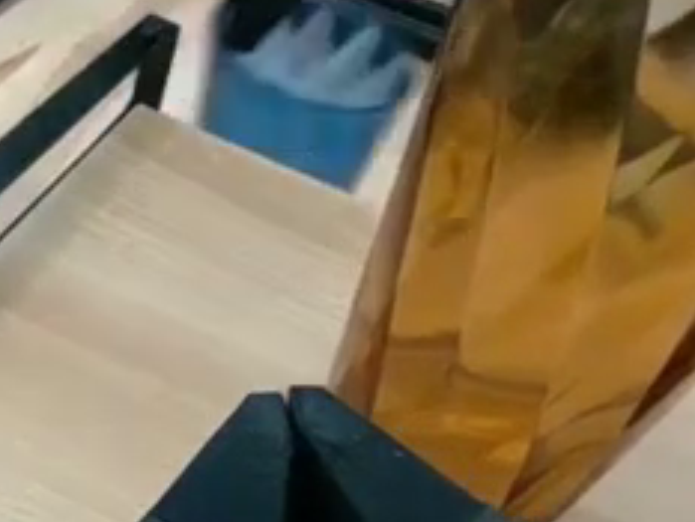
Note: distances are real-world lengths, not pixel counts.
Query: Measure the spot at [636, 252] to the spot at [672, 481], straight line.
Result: Roughly 0.124 metres.
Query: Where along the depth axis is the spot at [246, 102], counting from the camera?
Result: 0.422 metres, roughly.
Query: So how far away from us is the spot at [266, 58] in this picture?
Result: 0.439 metres.
